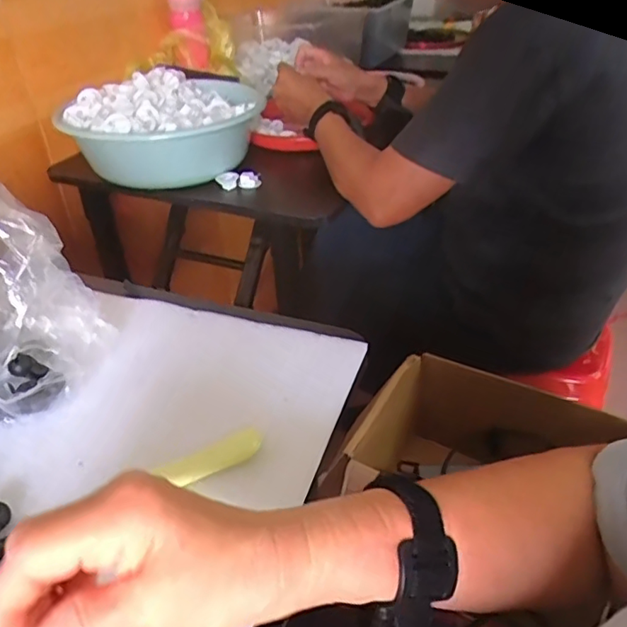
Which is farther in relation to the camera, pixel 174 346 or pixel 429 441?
pixel 429 441

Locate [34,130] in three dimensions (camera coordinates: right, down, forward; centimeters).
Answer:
(-42.6, -27.9, 84.8)

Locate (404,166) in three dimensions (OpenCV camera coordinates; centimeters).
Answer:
(10.7, -17.3, 65.6)

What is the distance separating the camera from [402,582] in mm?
283

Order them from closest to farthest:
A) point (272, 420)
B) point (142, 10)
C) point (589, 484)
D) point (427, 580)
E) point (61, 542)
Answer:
point (61, 542), point (427, 580), point (589, 484), point (272, 420), point (142, 10)

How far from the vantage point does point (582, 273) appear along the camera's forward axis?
2.736 feet

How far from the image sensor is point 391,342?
42.14 inches

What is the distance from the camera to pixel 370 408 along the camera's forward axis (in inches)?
29.34

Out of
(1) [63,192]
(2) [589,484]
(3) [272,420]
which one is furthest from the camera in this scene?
(1) [63,192]

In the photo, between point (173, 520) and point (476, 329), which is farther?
point (476, 329)

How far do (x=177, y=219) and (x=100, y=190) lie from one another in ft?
0.417

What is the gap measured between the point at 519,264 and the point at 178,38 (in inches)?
28.63

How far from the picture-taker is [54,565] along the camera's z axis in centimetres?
22.4

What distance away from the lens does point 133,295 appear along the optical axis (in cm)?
56.0

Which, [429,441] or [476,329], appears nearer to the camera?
[429,441]

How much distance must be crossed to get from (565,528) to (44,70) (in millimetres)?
901

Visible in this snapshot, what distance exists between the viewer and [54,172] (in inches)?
34.19

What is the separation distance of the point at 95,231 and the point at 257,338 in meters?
0.547

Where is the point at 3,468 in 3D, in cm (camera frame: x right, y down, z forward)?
(-21.1, 10.5, 37.9)

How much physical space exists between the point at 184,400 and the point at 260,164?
573 millimetres

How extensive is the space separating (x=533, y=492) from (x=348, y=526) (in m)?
0.126

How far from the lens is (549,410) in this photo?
27.17 inches

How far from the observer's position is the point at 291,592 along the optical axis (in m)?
0.254
